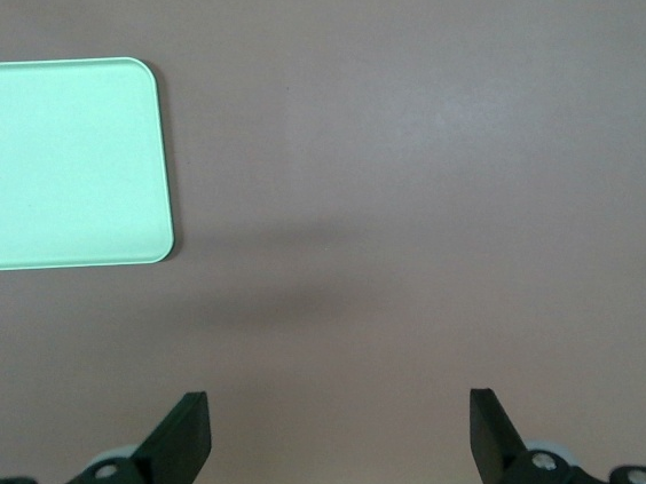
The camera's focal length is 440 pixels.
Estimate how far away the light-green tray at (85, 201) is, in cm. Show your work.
Physical size ≈ 26.8 cm
Edge pixels: (77, 59), (87, 265)
Size in pixels = √((87 - 77)² + (265 - 59)²) = 206 px
Distance from the camera = focal length × physical size / size in pixels = 440 × 26.8 / 206 = 57.2 cm
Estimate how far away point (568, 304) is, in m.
0.61
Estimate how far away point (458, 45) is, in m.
0.56
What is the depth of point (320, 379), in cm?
62.9
